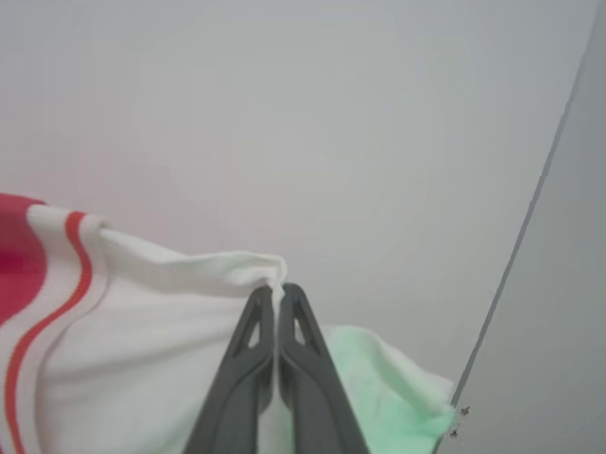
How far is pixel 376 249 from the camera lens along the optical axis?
1.082 feet

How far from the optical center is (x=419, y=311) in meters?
0.347

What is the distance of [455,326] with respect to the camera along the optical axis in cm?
36.4

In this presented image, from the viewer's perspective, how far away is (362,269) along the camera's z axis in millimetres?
329
